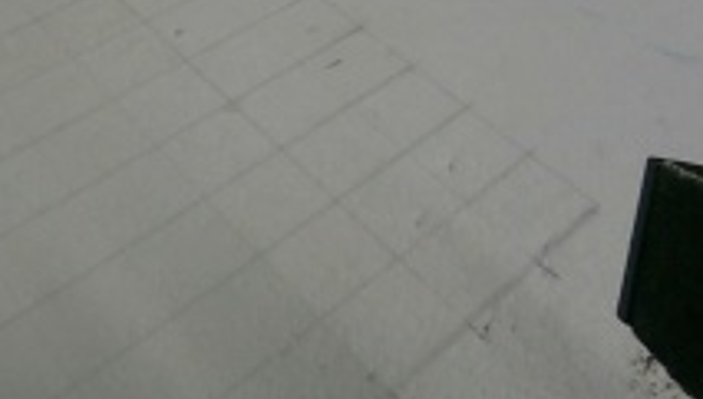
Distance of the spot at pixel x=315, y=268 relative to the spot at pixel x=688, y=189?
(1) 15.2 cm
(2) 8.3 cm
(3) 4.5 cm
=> (2)
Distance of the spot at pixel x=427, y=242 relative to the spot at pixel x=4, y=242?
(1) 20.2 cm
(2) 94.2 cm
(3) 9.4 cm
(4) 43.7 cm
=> (3)
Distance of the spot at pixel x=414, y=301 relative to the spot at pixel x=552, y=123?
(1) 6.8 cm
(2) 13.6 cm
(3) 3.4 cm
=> (1)
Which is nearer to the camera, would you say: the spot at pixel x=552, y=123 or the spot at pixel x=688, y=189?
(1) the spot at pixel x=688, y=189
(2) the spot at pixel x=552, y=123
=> (1)
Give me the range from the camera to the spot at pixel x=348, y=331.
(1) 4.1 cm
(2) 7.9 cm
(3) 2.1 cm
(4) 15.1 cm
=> (4)
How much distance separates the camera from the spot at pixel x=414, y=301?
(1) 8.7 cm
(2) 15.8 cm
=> (2)
